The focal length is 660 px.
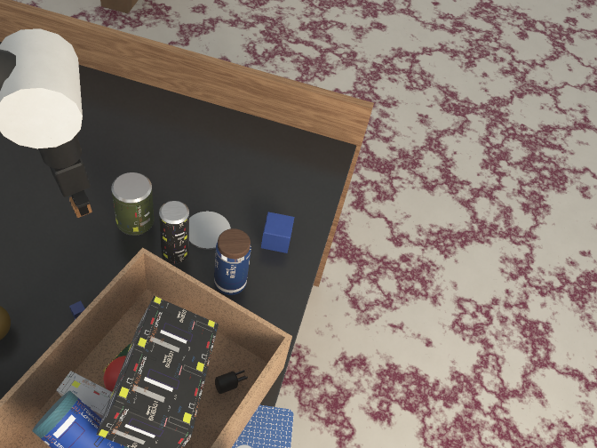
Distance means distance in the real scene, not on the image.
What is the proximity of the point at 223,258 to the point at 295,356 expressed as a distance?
0.784 metres

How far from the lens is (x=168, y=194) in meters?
1.356

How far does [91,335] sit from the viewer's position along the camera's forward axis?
1092 millimetres

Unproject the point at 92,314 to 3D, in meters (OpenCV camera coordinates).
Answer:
(-0.332, 0.146, 1.055)

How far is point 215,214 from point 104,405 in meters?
0.485

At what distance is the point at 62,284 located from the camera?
3.929 feet

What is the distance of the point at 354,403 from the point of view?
70.49 inches

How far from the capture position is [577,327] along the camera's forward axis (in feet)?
6.682

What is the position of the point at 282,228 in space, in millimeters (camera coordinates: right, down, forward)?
(-32, 9, 1274)

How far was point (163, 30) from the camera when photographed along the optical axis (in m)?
2.628

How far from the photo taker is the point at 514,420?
1.824 metres

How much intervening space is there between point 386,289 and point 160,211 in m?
1.029

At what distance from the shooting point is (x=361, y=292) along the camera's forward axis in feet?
6.581

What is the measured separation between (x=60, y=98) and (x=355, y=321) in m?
1.286

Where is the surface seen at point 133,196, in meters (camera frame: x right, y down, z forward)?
(-0.303, -0.051, 1.203)

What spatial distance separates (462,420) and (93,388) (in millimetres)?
1151

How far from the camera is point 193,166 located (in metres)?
1.410
